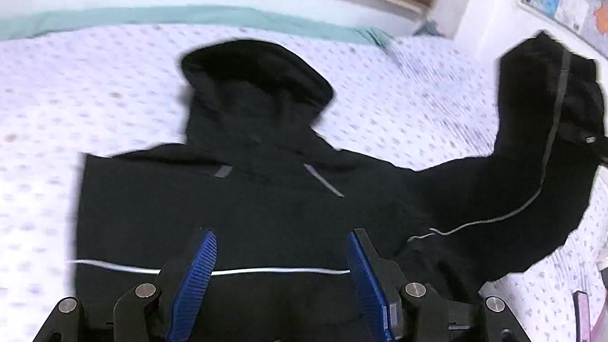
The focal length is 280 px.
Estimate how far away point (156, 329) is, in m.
0.061
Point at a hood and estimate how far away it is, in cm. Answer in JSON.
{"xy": [257, 99], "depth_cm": 49.6}
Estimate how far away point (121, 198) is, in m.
0.279
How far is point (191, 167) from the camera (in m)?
0.340
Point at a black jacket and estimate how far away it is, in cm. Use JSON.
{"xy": [290, 197], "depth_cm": 34.8}
